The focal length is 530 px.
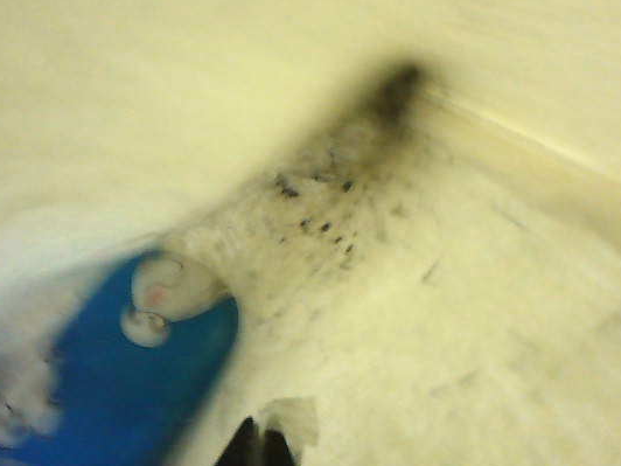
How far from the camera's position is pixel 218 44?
276mm

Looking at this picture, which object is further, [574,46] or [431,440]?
[574,46]

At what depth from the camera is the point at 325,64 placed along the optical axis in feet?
0.923

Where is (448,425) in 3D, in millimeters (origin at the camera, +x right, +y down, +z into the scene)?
(60, 83, 233)

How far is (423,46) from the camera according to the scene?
0.964 ft

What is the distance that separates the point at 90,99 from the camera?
0.846 feet

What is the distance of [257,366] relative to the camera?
22.9cm

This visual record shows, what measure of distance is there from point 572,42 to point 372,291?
19.3 centimetres

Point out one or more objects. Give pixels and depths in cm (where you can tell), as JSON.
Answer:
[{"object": "floppy cream-beige canvas bag", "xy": [419, 326], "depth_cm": 24.8}, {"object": "rounded blue glasses case", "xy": [120, 408]}]

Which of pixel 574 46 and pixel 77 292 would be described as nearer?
pixel 77 292

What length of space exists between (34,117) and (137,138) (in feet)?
0.159

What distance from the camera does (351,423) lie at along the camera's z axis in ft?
0.743

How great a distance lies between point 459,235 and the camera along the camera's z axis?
26.6 centimetres

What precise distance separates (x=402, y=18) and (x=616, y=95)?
13.1 cm

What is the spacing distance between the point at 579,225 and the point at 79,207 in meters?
0.248

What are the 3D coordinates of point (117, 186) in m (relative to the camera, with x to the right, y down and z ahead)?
(-0.090, -0.022, 0.246)

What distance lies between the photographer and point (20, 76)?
256 millimetres
